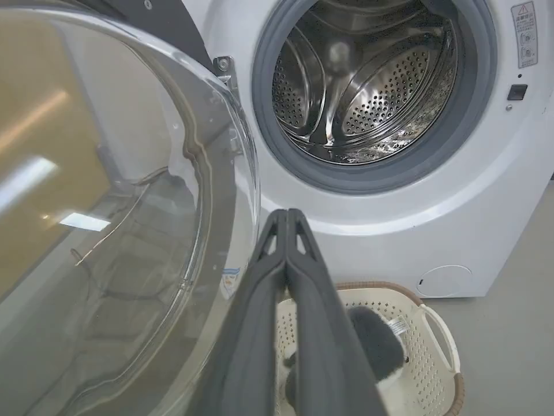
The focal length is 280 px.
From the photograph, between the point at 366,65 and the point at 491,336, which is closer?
the point at 491,336

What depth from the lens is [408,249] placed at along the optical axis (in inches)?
21.05

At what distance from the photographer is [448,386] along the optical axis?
39.2cm

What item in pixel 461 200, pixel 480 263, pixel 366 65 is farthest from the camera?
pixel 366 65

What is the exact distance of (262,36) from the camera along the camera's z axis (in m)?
0.358

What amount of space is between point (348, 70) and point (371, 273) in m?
0.505

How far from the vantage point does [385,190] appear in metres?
0.479

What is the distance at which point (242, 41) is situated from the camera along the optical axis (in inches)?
14.28

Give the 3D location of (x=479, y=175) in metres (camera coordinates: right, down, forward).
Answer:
(0.335, -0.053, 0.443)

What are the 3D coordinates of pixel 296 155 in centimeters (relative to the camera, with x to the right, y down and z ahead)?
(3.2, -8.4, 45.4)

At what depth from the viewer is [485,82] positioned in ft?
1.171

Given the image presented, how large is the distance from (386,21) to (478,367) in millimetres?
743

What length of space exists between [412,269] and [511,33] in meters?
0.426

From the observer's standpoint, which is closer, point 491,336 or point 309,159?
point 309,159

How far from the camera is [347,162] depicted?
49.8 cm

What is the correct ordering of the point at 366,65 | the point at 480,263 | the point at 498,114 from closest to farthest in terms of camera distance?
the point at 498,114, the point at 480,263, the point at 366,65

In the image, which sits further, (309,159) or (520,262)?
(520,262)

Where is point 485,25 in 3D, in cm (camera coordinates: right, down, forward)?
(25.7, -22.6, 31.8)

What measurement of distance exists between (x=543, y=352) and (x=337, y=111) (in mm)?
721

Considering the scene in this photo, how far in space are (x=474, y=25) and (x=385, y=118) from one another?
0.383 m

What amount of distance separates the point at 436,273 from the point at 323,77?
543mm

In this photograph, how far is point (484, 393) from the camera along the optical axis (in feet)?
1.603

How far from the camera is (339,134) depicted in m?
0.808
